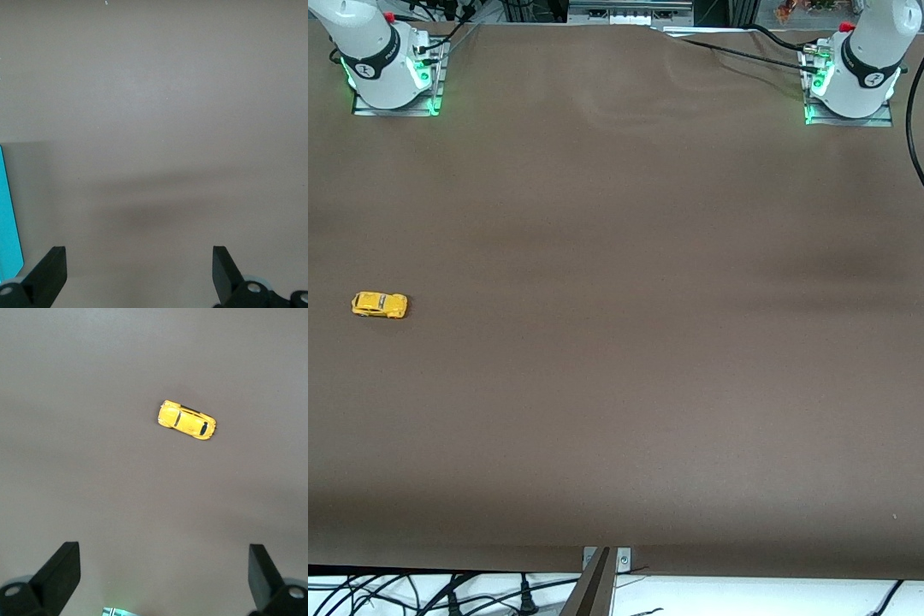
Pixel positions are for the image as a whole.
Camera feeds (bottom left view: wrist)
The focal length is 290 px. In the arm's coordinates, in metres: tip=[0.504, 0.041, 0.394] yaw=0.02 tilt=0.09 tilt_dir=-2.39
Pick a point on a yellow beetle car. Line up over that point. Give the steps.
Yellow beetle car: at (185, 421)
Spot straight below the gripper: (191, 440)
Error right in the picture ≈ -0.009 m
Error up in the picture ≈ 0.040 m
Picture right, in the arm's axes = (cos(yaw), sin(yaw)) = (cos(0.02), sin(0.02)) = (1.000, 0.020)
Picture up, in the arm's axes = (-sin(yaw), cos(yaw)) = (-0.020, 1.000)
Move = error right · picture right + error up · picture up = -0.009 · (1.000, 0.020) + 0.040 · (-0.020, 1.000) = (-0.010, 0.040) m
Goal = tip + move = (0.504, 0.041) + (-0.010, 0.040) = (0.494, 0.081) m
Distance to move = √((-0.010)² + 0.040²) = 0.041 m
Lined up to begin with (within 0.02 m)? 0.041 ≥ 0.02, so no
